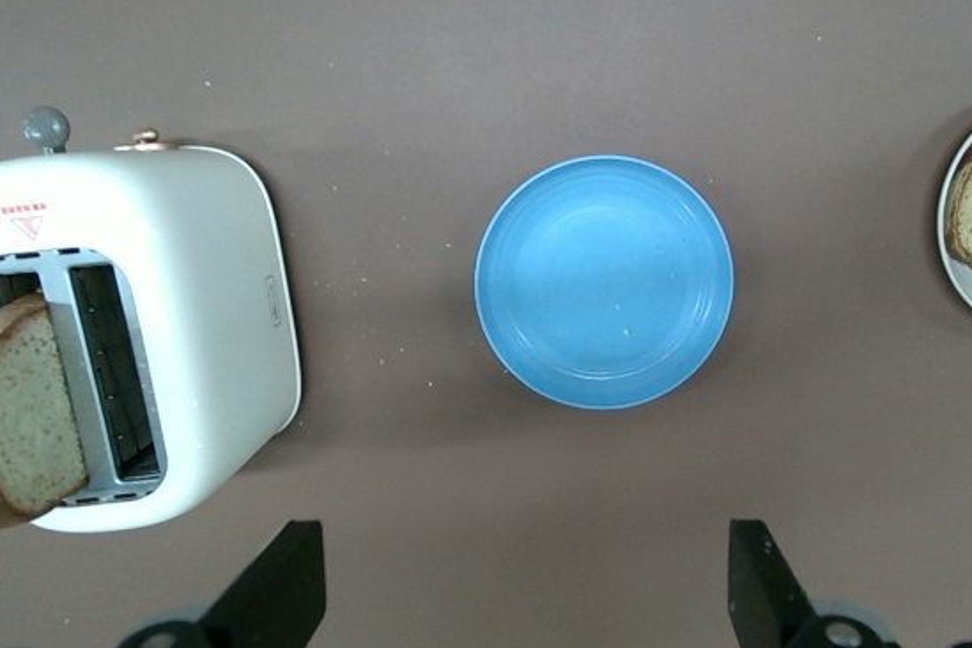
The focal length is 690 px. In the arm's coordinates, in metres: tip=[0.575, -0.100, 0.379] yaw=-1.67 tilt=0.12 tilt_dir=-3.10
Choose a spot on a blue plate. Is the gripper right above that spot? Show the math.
Blue plate: pixel (604, 266)
Where the gripper would land: (550, 253)
Error right in the image: about 0.041 m
Error up in the image: about -0.011 m
Image right, in the arm's axes = (cos(yaw), sin(yaw)) = (cos(-1.67), sin(-1.67)) = (-0.099, -0.995)
Image up, in the arm's axes = (-sin(yaw), cos(yaw)) = (0.995, -0.099)
Move = error right * image right + error up * image up = 0.041 * (-0.099, -0.995) + (-0.011) * (0.995, -0.099) = (-0.015, -0.040) m
Goal = tip + move = (0.575, -0.100) + (-0.015, -0.040) = (0.560, -0.140) m
Length of the move = sqrt((-0.015)^2 + (-0.040)^2) = 0.043 m
Lined up (within 0.02 m)? 0.043 >= 0.02, so no
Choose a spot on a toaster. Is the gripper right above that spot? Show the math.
Toaster: pixel (147, 239)
Where the gripper would land: (550, 253)
Error right in the image: about -0.220 m
Error up in the image: about 0.040 m
Image right, in the arm's axes = (cos(yaw), sin(yaw)) = (cos(-1.67), sin(-1.67)) = (-0.099, -0.995)
Image up, in the arm's axes = (-sin(yaw), cos(yaw)) = (0.995, -0.099)
Move = error right * image right + error up * image up = -0.220 * (-0.099, -0.995) + 0.040 * (0.995, -0.099) = (0.062, 0.215) m
Goal = tip + move = (0.575, -0.100) + (0.062, 0.215) = (0.637, 0.115) m
Length of the move = sqrt(0.062^2 + 0.215^2) = 0.224 m
Lined up (within 0.02 m)? 0.224 >= 0.02, so no
